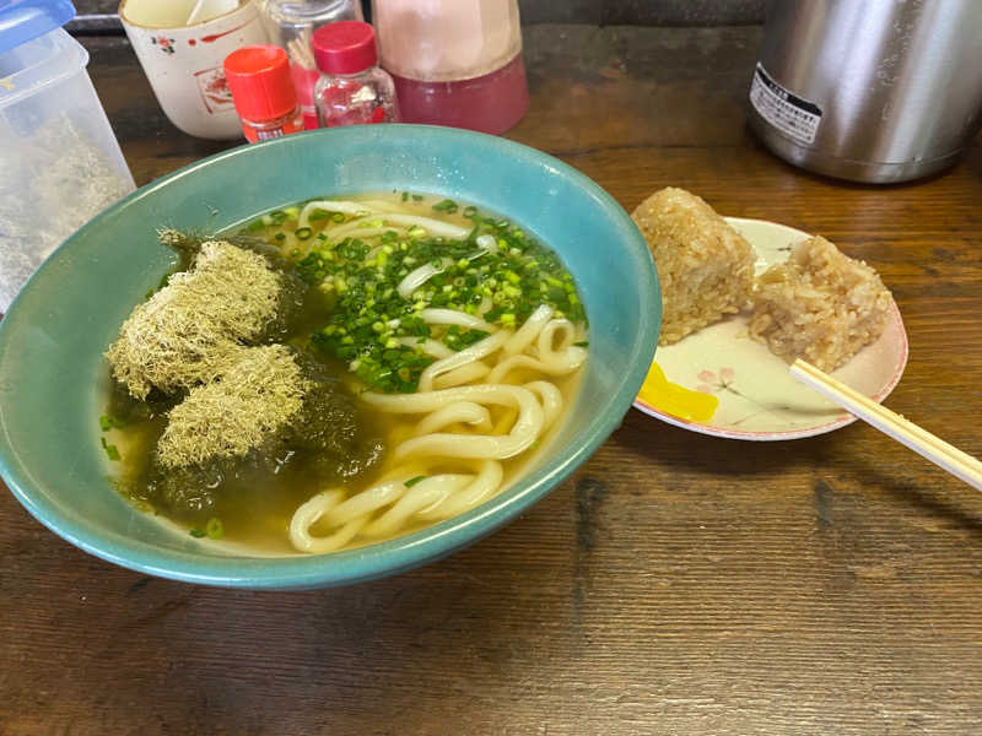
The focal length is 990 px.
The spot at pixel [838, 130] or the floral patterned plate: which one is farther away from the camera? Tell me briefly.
Looks like the spot at pixel [838, 130].
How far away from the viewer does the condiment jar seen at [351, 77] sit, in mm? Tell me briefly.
Roughly 603mm.
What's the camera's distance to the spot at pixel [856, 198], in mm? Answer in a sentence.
It's 631mm away.
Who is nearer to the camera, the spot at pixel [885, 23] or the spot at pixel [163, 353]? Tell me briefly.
Closer: the spot at pixel [163, 353]
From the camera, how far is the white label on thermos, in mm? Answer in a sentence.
I'd say 625mm.
